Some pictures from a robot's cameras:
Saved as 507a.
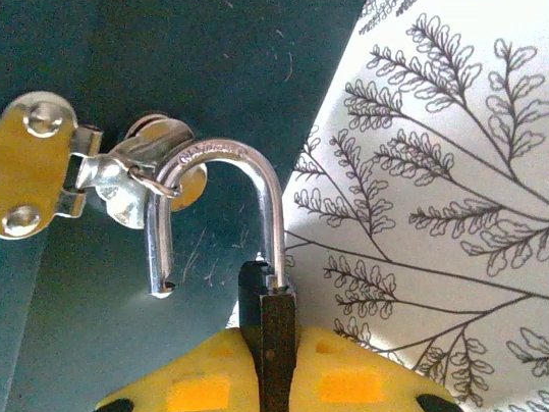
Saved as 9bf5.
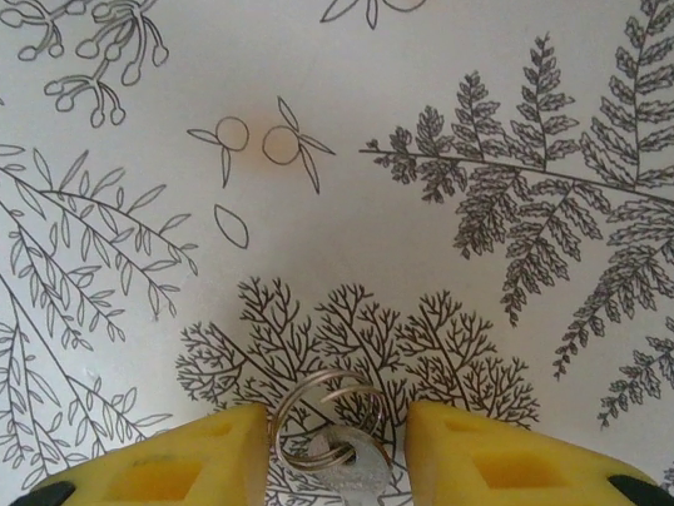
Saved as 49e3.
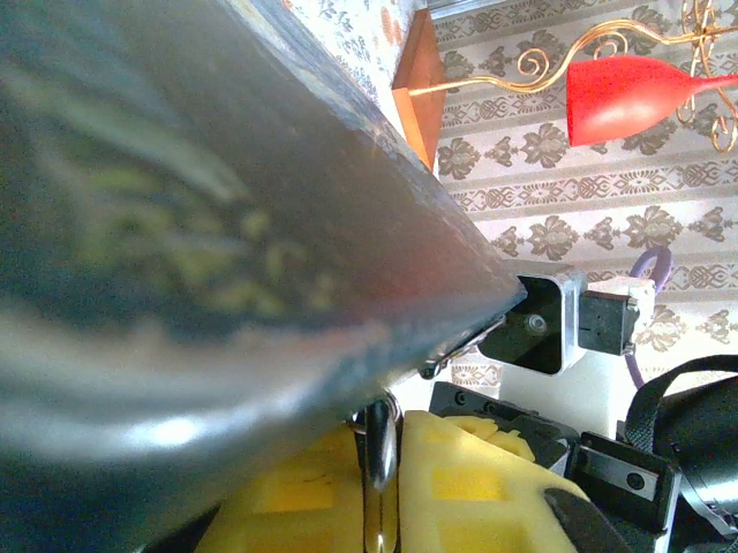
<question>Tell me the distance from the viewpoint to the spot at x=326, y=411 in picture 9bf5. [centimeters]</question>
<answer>9.6</answer>
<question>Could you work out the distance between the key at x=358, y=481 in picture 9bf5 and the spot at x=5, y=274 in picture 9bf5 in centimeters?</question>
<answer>8.3</answer>
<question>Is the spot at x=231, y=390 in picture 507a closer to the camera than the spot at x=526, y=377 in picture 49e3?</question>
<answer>Yes</answer>
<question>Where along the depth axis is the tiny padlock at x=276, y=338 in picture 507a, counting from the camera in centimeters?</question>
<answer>8.7</answer>
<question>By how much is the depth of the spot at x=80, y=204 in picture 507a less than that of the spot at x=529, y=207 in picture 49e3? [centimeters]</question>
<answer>62.4</answer>
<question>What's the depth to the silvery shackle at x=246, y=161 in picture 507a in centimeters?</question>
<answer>8.1</answer>
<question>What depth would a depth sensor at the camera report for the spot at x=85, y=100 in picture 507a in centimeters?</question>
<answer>6.2</answer>
